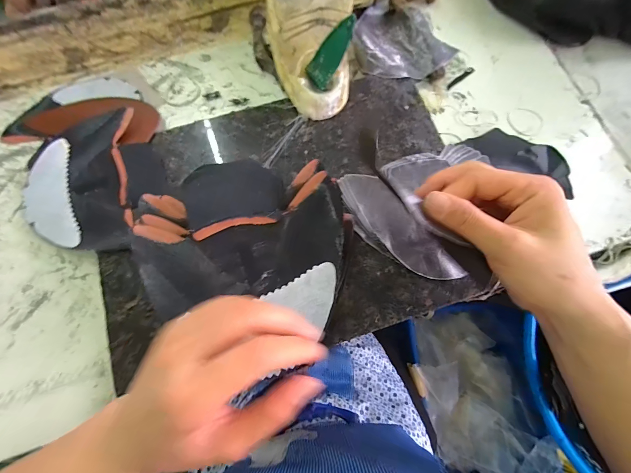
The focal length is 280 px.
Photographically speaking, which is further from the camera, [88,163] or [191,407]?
[88,163]

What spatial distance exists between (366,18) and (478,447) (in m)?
0.893

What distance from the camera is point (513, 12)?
1.672 feet

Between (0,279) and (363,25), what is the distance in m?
0.659

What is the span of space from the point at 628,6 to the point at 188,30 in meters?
0.722

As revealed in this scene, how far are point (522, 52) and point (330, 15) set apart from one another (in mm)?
354

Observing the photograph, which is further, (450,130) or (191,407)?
(450,130)

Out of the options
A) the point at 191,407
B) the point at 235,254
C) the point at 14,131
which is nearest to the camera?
the point at 191,407

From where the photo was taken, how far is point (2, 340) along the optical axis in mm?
347

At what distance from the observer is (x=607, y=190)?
42.6 centimetres

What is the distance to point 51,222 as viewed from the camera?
14.60 inches

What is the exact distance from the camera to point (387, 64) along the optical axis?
45.5cm

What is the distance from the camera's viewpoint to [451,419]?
2.166 feet

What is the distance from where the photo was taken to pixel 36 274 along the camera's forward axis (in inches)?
14.56

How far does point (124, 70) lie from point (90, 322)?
40.2cm

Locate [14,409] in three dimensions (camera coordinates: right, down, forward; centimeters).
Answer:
(-36.1, 20.8, 32.9)

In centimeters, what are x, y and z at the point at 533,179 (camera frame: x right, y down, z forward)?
(14.7, -3.8, 19.6)

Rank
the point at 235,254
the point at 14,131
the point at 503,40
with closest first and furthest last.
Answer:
the point at 235,254 < the point at 14,131 < the point at 503,40

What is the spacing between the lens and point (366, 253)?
37.0 centimetres

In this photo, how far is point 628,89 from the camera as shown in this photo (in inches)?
19.53

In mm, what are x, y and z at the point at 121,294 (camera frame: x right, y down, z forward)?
(-240, 72, 345)

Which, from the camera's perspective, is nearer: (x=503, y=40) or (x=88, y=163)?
(x=88, y=163)

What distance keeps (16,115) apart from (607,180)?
0.900 metres
